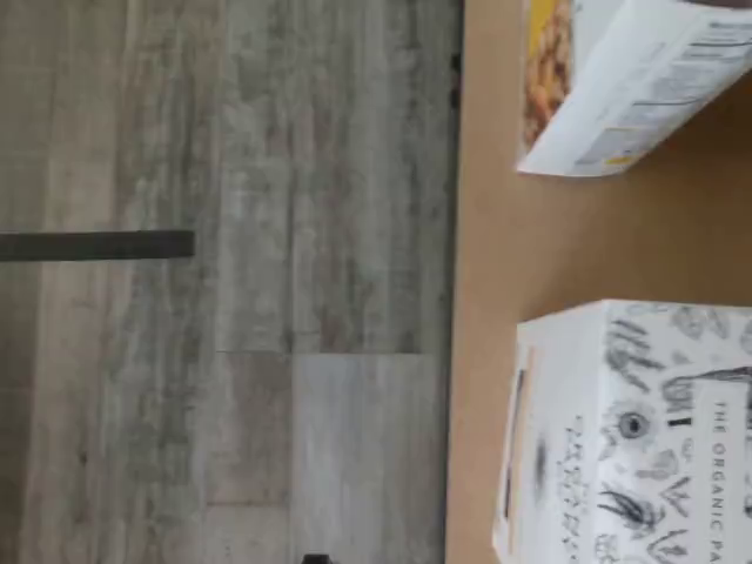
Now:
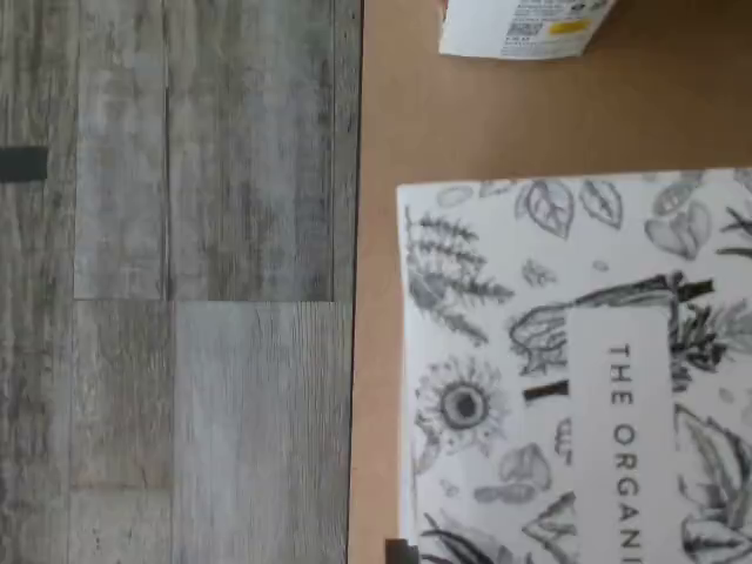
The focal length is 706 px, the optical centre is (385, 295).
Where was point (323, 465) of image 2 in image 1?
[412, 488]
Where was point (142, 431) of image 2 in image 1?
[266, 458]
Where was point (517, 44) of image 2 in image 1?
[580, 168]
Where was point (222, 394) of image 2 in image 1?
[330, 428]
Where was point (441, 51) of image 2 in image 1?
[518, 169]
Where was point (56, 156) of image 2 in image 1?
[202, 238]
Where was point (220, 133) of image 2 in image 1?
[331, 221]
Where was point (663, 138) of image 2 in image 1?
[686, 235]
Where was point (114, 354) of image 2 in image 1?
[245, 395]
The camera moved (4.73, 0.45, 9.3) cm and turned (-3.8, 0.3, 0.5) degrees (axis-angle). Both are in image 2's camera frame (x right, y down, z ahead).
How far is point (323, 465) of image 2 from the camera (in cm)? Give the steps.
Same point in image 1: (412, 488)
Lens distortion: small
With the camera's turn undone = (412, 488) rotated by (3.8, -0.3, -0.5) degrees = (409, 438)
Shift in x = 409 - 323 = 86 px
Pixels from centre = 409 - 385 = 24 px
Depth = (focal length × move right - pixels from centre × move ahead) / shift = (706 × 4.73 - 24 × 9.3) / 86 = (3339.38 - 223.2) / 86 = 3116.18 / 86 = 36.2 cm
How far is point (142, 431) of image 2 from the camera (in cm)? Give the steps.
Same point in image 1: (266, 458)
Lens distortion: small
With the camera's turn undone = (266, 458) rotated by (3.8, -0.3, -0.5) degrees = (265, 411)
Shift in x = 265 - 142 = 123 px
Pixels from centre = 265 - 385 = -120 px
Depth = (focal length × move right - pixels from centre × move ahead) / shift = (706 × 4.73 - (-120) × 9.3) / 123 = (3339.38 - (-1116)) / 123 = 4455.38 / 123 = 36.2 cm
